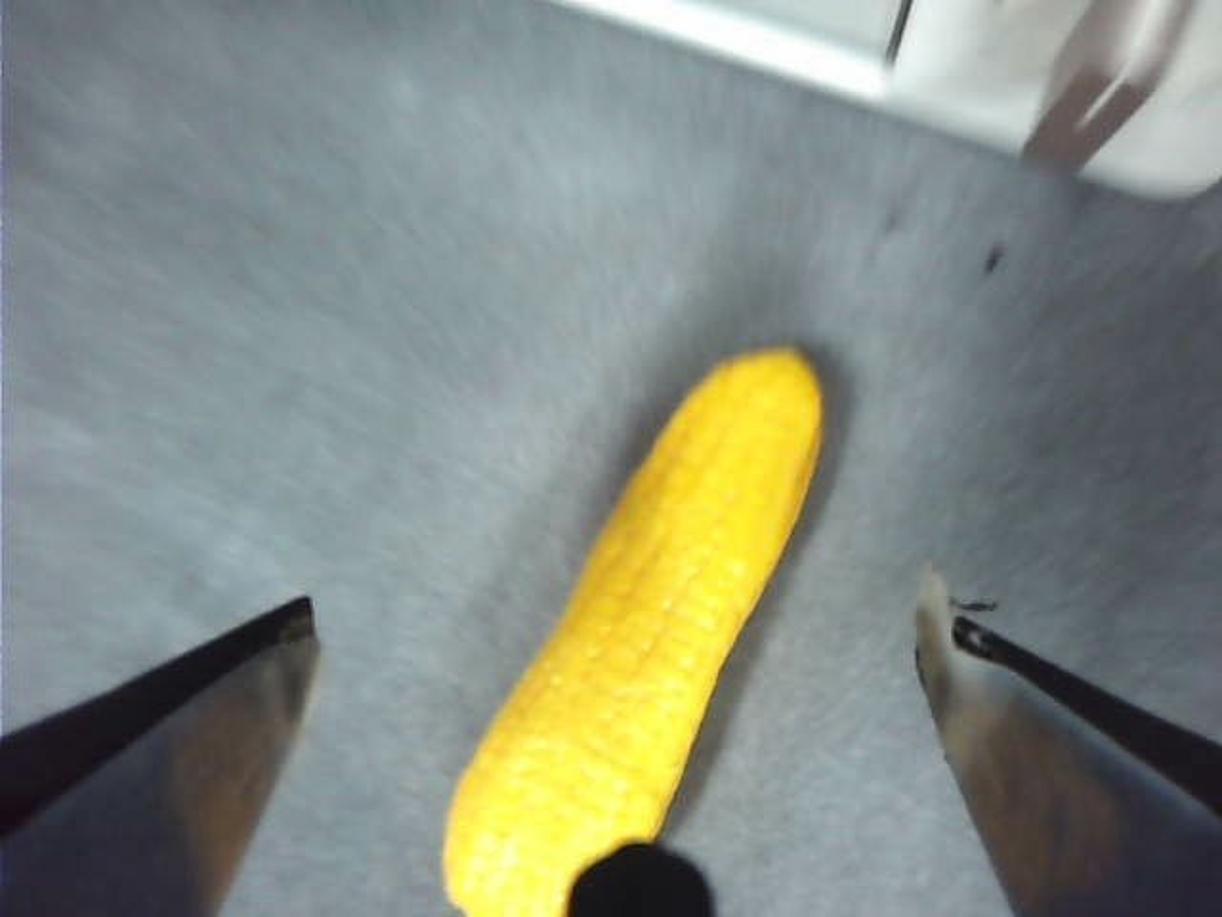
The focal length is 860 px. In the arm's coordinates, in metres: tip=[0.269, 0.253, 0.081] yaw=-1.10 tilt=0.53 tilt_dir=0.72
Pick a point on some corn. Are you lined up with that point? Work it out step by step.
Corn: at (575, 772)
Going straight down, the gripper lands at: (648, 613)
Offset right in the picture ≈ -0.013 m
Offset up in the picture ≈ -0.029 m
Picture right, in the arm's axes = (cos(yaw), sin(yaw)) = (cos(-1.10), sin(-1.10)) = (0.454, -0.891)
Picture up, in the arm's axes = (-sin(yaw), cos(yaw)) = (0.891, 0.454)
Move = offset right × picture right + offset up × picture up = -0.013 × (0.454, -0.891) + (-0.029) × (0.891, 0.454) = (-0.032, -0.002) m
Goal = tip + move = (0.269, 0.253) + (-0.032, -0.002) = (0.237, 0.251) m
Length of the move = √((-0.032)² + (-0.002)²) = 0.032 m
Lined up (within 0.02 m)? 0.032 ≥ 0.02, so no
